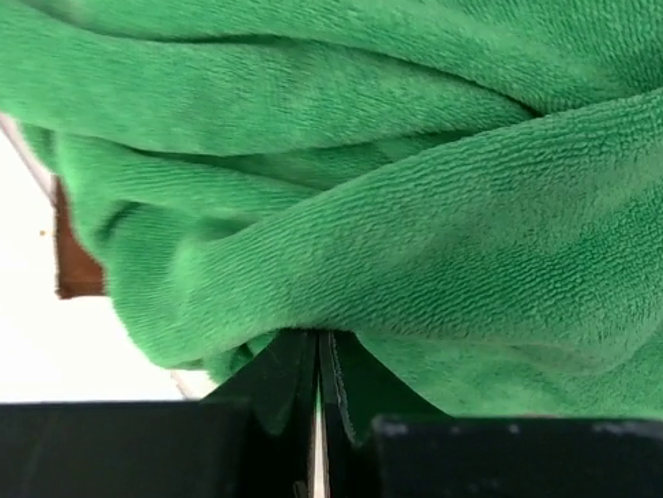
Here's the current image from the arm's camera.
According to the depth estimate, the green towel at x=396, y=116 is 11.4 cm from the camera.
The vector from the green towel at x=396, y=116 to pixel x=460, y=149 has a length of 1.7 cm.
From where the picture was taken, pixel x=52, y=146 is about 16.2 cm away.
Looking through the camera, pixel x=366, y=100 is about 11.3 cm away.
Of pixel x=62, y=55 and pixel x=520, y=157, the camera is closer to pixel x=520, y=157.
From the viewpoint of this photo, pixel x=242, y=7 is 11.4 cm away.
